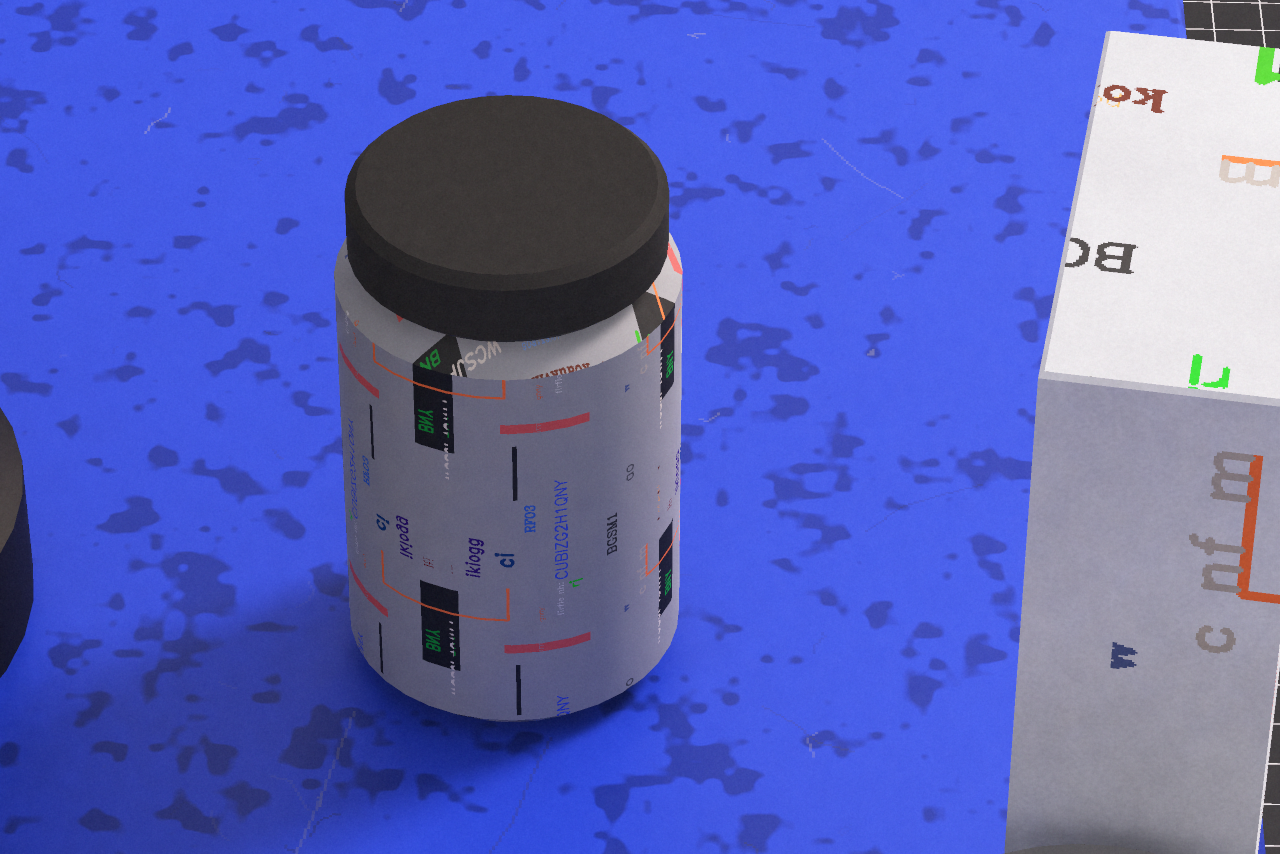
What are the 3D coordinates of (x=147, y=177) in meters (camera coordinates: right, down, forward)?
(-0.107, -0.054, 1.042)

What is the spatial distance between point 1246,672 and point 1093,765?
31mm

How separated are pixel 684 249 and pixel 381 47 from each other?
101mm

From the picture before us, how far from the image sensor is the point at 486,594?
88.0cm

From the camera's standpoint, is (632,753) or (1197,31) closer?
(632,753)

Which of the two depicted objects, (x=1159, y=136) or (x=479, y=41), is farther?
(x=479, y=41)

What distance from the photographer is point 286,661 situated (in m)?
0.92

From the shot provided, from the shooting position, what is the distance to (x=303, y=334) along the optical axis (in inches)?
39.35

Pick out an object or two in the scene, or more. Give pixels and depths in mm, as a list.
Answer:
- jar (510, 407): 851 mm

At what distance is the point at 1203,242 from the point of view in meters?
0.71

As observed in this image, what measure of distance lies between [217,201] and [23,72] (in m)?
0.07

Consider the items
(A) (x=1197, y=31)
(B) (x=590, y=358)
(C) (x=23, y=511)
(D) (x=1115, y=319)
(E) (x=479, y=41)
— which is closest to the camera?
(D) (x=1115, y=319)

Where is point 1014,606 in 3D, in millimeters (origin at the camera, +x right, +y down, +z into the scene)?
(73, 35, 934)

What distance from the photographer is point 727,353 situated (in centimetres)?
99.5

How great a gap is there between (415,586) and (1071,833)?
18.1 cm

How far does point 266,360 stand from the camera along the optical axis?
993 millimetres

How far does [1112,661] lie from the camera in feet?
2.37

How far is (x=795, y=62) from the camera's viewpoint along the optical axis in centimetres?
107.7
